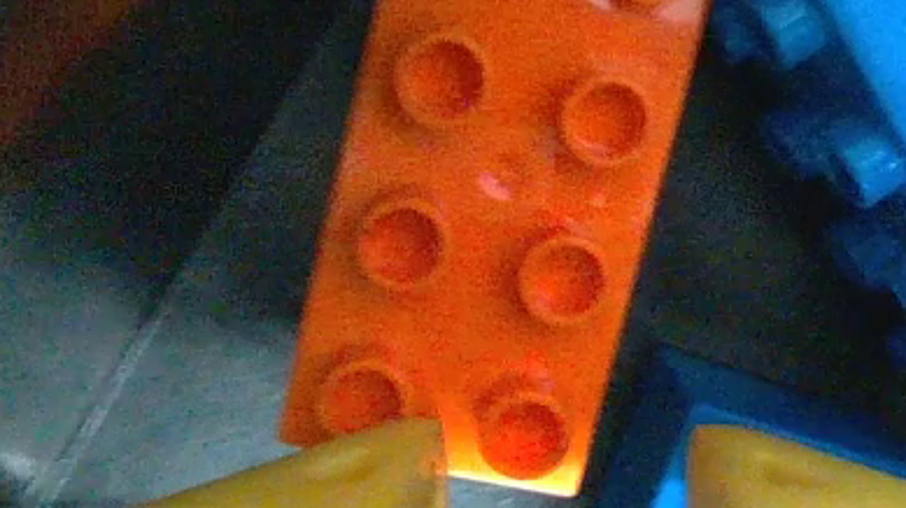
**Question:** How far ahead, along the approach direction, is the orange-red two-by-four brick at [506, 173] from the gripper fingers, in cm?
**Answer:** 1.4 centimeters

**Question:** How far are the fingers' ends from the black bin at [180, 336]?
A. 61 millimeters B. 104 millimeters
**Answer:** A.

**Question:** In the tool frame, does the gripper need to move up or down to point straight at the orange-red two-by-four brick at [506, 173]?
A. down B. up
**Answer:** B.

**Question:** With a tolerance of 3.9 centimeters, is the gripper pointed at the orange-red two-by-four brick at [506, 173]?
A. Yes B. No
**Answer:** A.

